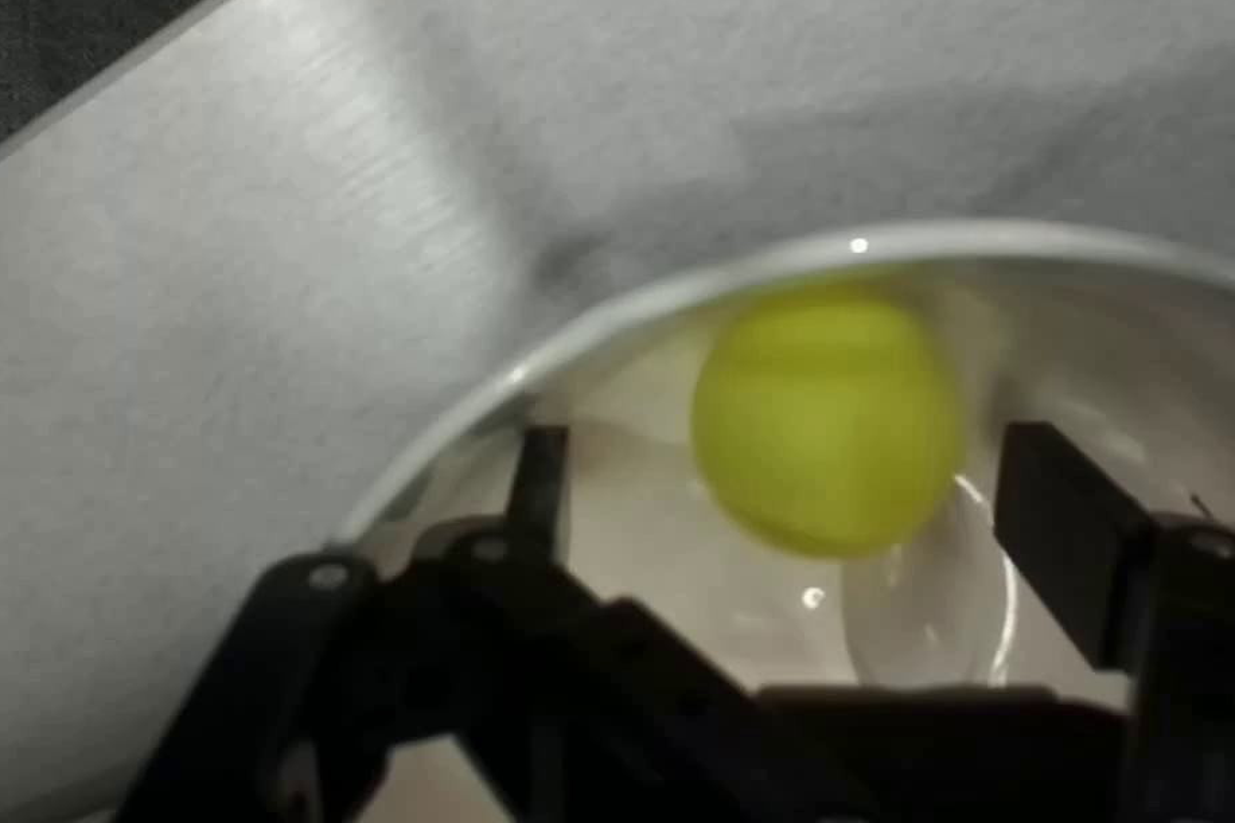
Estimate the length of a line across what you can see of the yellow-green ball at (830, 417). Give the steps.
True size ≈ 4.7 cm
Edges: (768, 542), (890, 298)
Size in pixels = √((890 - 768)² + (542 - 298)²) = 273 px
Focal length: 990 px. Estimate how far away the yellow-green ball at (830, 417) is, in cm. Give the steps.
Depth = focal length × true size / size in pixels = 990 × 4.7 / 273 = 17.0 cm
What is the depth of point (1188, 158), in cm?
17.5
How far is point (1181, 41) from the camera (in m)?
0.168
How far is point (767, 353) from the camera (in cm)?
16.6
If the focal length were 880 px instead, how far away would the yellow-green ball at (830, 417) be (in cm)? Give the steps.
Depth = focal length × true size / size in pixels = 880 × 4.7 / 273 = 15.2 cm
